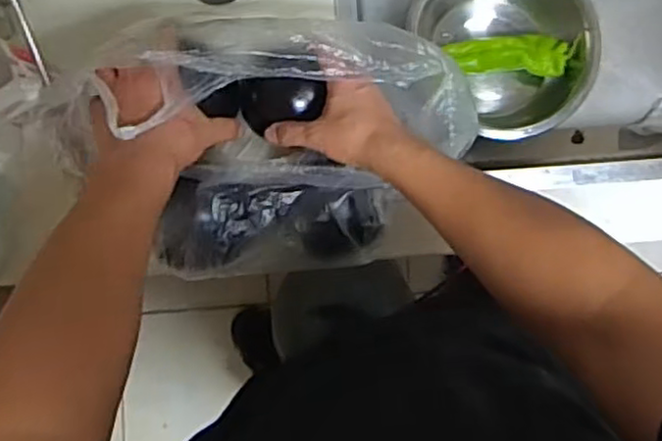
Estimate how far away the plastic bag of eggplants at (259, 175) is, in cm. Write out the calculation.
Opposite edges: (44, 125), (478, 125)
Physical span ≈ 41.3 cm
Span in pixels = 478 - 44 = 434 px
Focal length ≈ 670 px
Distance = focal length × physical span / span in pixels = 670 × 41.3 / 434 = 63.8 cm
